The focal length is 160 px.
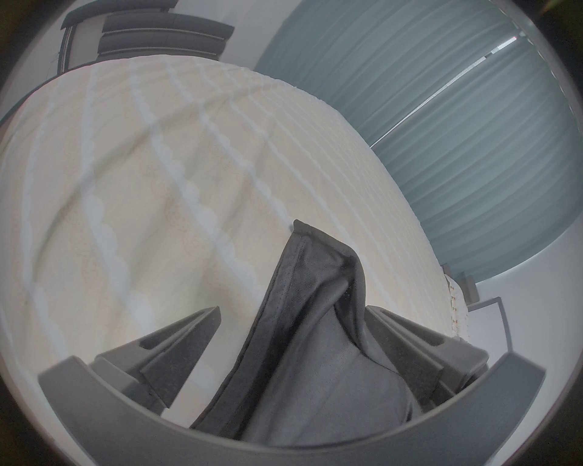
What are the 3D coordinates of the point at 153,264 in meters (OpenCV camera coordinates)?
(-0.091, 0.021, 0.083)

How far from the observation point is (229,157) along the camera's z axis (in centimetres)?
15.9

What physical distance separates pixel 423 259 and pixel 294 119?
2.295 ft

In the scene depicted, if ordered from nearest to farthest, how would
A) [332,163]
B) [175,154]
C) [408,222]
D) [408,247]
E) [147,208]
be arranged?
1. [147,208]
2. [175,154]
3. [332,163]
4. [408,247]
5. [408,222]

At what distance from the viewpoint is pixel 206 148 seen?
0.144m

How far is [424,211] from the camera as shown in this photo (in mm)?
1090

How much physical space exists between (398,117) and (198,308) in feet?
5.014

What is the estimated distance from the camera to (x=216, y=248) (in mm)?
114

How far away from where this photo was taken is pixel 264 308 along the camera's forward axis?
0.371 feet

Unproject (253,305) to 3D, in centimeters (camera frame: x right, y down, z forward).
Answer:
(-2.9, 5.6, 11.3)

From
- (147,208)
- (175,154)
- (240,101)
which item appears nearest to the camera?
(147,208)

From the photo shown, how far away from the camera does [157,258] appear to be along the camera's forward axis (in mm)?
86

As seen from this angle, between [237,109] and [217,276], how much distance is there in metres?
0.257

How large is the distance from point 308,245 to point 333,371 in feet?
0.426

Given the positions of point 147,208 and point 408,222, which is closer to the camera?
point 147,208

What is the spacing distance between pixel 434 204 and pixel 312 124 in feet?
4.231

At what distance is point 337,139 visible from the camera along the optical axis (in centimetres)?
46.0

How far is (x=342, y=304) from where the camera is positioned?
5.66 inches

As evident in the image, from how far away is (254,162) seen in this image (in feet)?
0.584

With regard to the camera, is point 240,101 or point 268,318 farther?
point 240,101

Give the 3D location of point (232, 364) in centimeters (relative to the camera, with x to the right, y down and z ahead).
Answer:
(-4.0, 9.1, 8.4)

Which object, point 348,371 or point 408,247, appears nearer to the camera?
point 348,371

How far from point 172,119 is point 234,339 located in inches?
9.19
